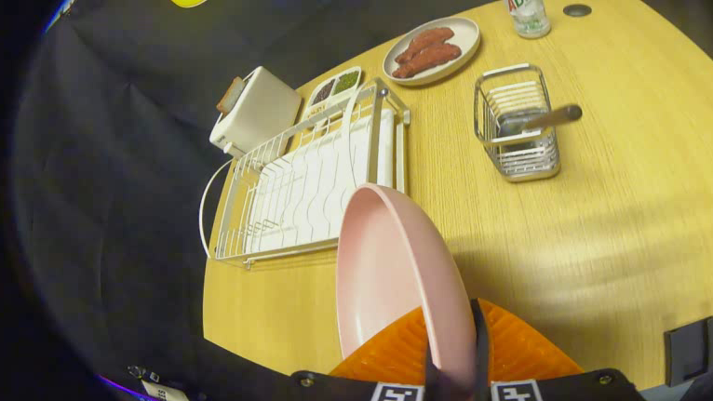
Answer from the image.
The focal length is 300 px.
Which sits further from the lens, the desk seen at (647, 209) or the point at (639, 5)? I'd go with the point at (639, 5).
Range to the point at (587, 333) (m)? Close to 0.190m.
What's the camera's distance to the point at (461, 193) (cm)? I'd estimate 35.4cm.
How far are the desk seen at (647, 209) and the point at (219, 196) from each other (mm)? It's about 1153mm.
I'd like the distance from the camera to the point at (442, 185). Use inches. 14.9in.
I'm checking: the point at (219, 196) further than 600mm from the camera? Yes
